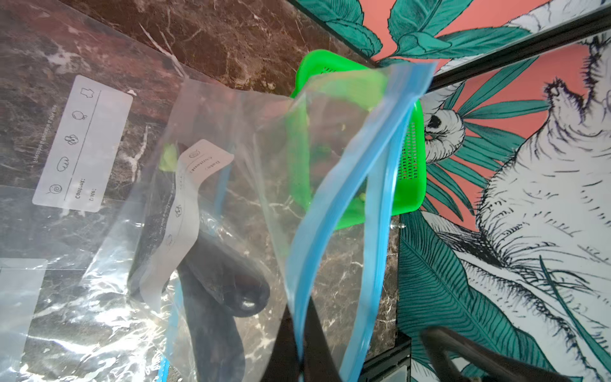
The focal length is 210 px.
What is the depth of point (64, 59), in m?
0.237
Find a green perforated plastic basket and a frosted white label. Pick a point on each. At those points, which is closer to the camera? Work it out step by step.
Green perforated plastic basket: at (321, 61), depth ≈ 33.6 cm
Frosted white label: at (73, 182), depth ≈ 23.8 cm
Compare the depths: 23.8 < 33.6
Closer to the camera: frosted white label
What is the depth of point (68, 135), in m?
0.237
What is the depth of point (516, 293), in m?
0.475
